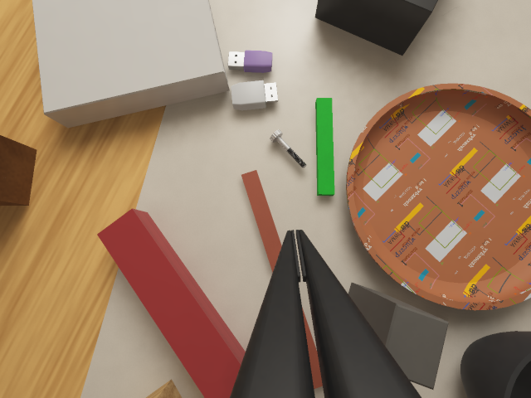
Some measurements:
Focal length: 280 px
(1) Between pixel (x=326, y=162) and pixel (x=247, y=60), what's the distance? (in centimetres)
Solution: 9.5 centimetres
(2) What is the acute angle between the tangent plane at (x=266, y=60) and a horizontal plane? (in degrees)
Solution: 6 degrees
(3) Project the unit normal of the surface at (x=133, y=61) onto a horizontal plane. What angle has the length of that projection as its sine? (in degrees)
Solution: 0 degrees
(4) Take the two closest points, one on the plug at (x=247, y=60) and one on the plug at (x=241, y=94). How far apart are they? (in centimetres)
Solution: 1.0 centimetres
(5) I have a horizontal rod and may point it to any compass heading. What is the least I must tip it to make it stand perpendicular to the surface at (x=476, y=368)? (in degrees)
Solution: 14 degrees
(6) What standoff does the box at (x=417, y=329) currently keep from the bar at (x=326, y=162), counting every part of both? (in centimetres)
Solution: 5.9 centimetres
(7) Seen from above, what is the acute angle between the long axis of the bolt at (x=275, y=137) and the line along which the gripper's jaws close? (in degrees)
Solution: 52 degrees
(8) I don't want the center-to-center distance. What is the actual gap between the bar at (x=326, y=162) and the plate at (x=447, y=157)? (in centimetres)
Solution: 0.8 centimetres
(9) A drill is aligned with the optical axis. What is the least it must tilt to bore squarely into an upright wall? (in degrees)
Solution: 80 degrees
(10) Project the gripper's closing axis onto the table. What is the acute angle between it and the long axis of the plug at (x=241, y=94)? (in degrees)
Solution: 3 degrees
